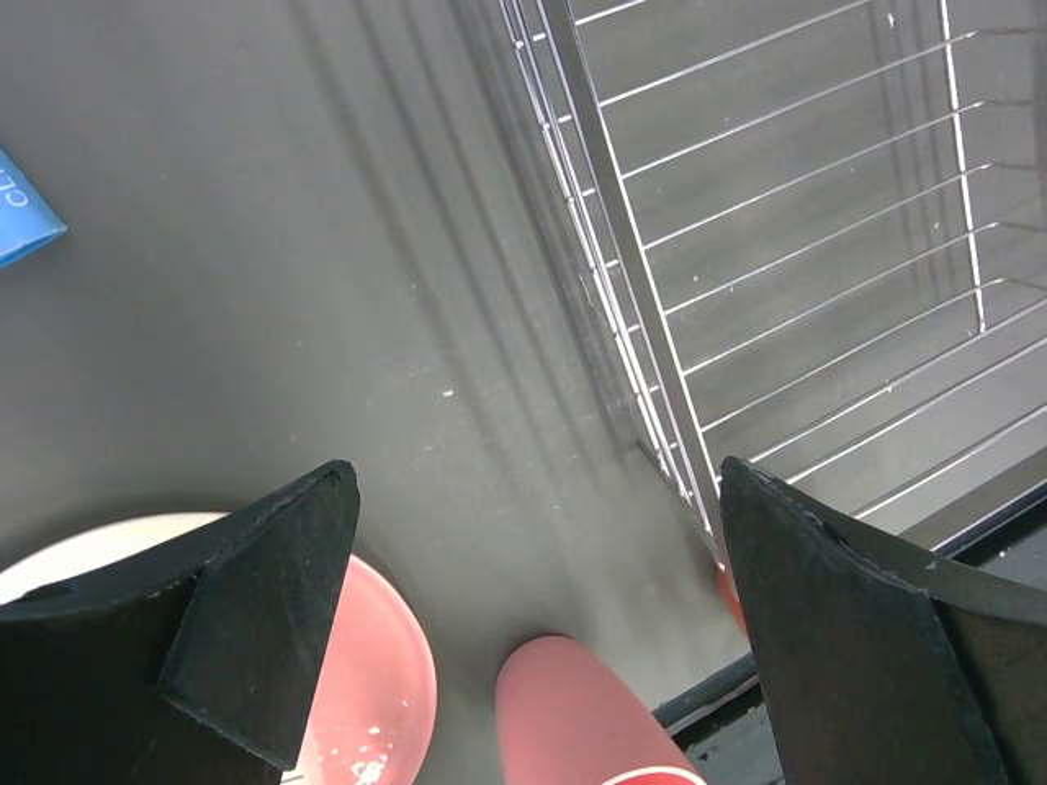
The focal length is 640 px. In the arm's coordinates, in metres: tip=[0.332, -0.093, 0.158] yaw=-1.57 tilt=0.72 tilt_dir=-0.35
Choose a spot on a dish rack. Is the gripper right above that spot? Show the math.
Dish rack: pixel (802, 180)
Going straight down, the gripper lands at: (445, 376)
Offset right in the image ~ 0.178 m
Offset up in the image ~ 0.088 m
Image right, in the arm's axes = (cos(yaw), sin(yaw)) = (cos(-1.57), sin(-1.57)) = (0.001, -1.000)
Image up, in the arm's axes = (-sin(yaw), cos(yaw)) = (1.000, 0.001)
Move = offset right * image right + offset up * image up = 0.178 * (0.001, -1.000) + 0.088 * (1.000, 0.001) = (0.088, -0.178) m
Goal = tip + move = (0.332, -0.093) + (0.088, -0.178) = (0.420, -0.271) m
Distance to move = sqrt(0.088**2 + (-0.178)**2) = 0.199 m
Lined up (within 0.02 m)? 0.199 >= 0.02, so no
